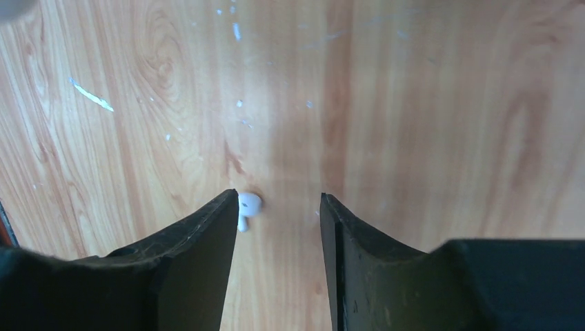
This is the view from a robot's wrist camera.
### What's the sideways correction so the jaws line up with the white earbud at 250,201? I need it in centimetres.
left: 2.0 cm

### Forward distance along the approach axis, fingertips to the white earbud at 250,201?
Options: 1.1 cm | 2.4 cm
2.4 cm

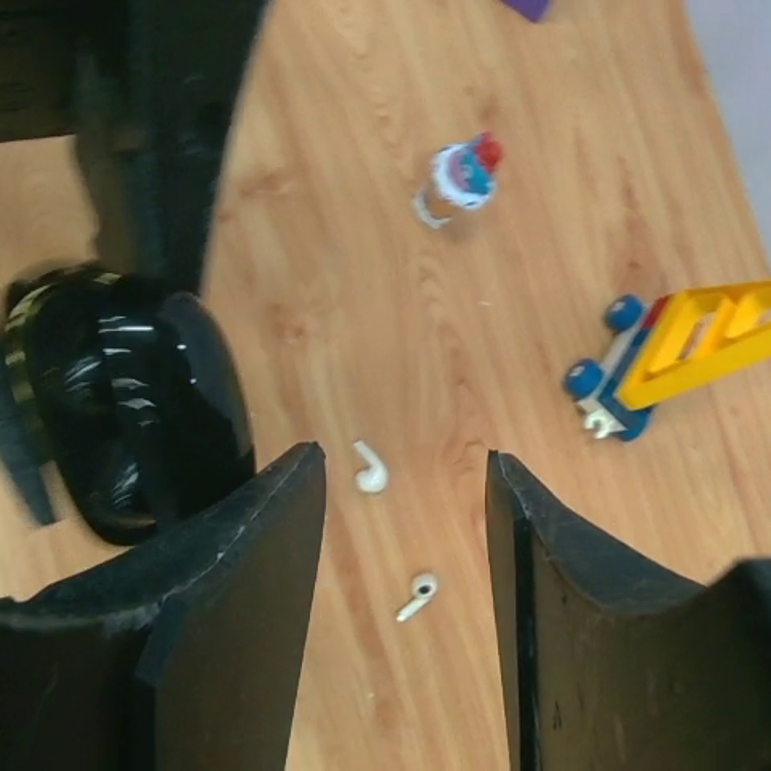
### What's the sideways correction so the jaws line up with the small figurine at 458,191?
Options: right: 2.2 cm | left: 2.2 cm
right: 2.2 cm

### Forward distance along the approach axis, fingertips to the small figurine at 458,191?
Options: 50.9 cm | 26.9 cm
26.9 cm

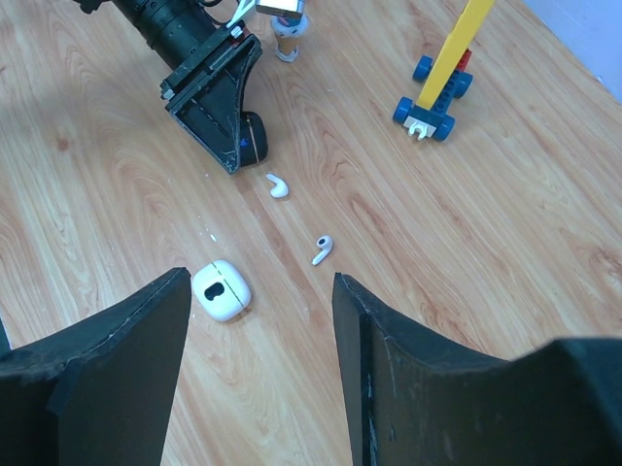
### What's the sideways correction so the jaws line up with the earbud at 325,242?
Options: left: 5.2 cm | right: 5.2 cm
right: 5.2 cm

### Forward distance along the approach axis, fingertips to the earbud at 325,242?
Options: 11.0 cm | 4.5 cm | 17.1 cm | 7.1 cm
17.1 cm

